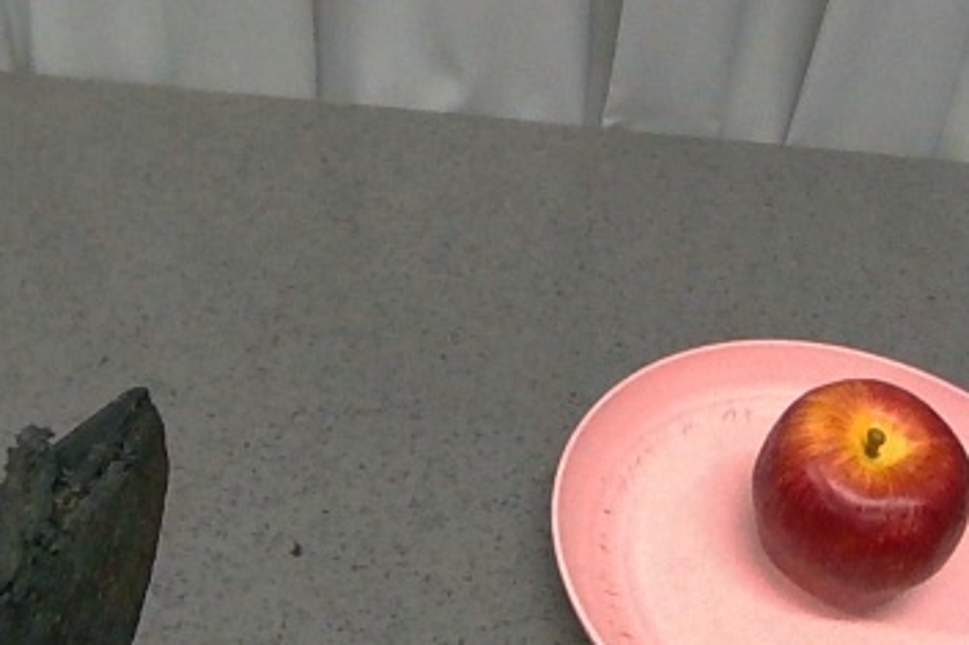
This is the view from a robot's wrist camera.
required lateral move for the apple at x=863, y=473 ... right
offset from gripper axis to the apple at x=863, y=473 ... right: 0.116 metres / down: 0.205 metres
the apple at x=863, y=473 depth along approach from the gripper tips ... 0.217 metres
